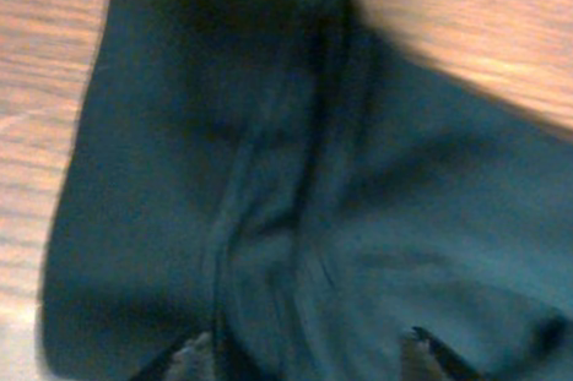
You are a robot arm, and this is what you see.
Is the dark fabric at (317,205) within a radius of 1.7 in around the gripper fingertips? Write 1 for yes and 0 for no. 0
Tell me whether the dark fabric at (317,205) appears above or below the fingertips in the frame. above
